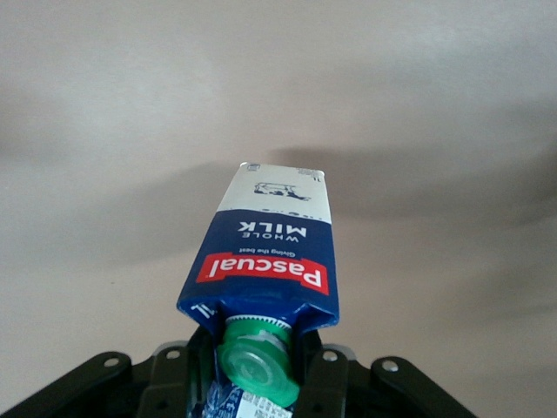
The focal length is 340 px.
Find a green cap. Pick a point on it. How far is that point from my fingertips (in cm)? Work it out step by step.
Where the fingertips would meet: at (260, 340), depth ≈ 16.4 cm
Green cap: at (254, 360), depth ≈ 12.4 cm
Ahead = object depth - fingertip depth = 12.4 - 16.4 = -4.0 cm
Right of the fingertips ≈ 0.0 cm
Down from the fingertips ≈ -0.8 cm
Straight-line distance = sqrt(ahead^2 + right^2 + down^2) = sqrt((-4.0)^2 + 0.0^2 + (-0.8)^2) = 4.1 cm
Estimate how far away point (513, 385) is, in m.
0.514
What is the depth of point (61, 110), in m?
0.358
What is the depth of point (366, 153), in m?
0.384
